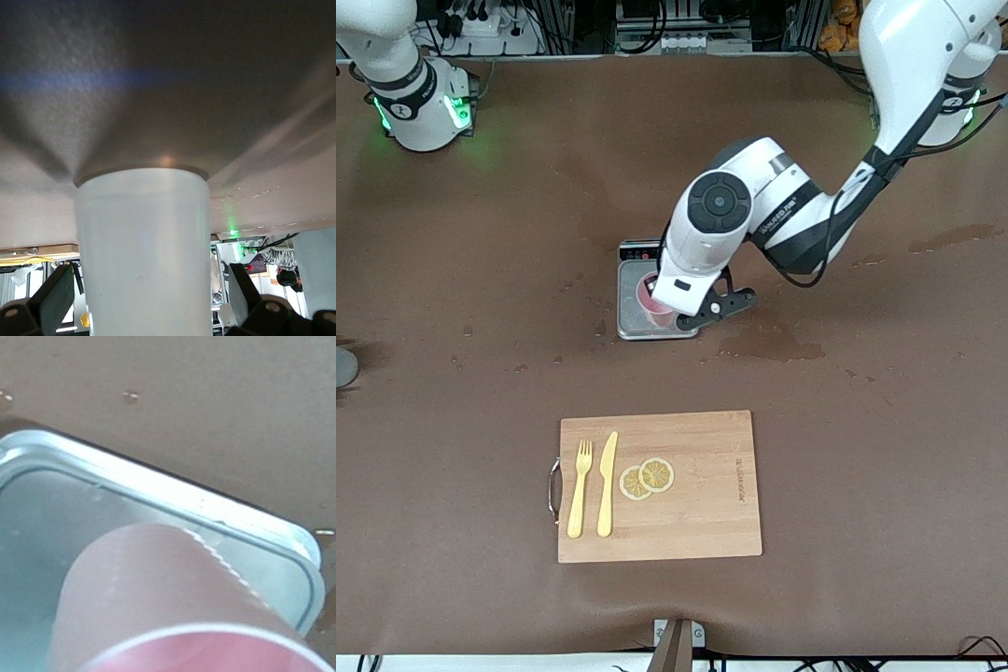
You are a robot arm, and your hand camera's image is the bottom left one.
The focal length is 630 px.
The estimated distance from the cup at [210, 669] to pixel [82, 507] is 7cm.
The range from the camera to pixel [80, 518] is 23cm.
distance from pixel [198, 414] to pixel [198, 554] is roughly 9cm
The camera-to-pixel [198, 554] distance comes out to 19cm.
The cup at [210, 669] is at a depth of 21cm.
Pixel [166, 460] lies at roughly 27cm from the camera.
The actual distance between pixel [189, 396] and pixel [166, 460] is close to 3cm.
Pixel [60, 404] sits 25cm from the camera.
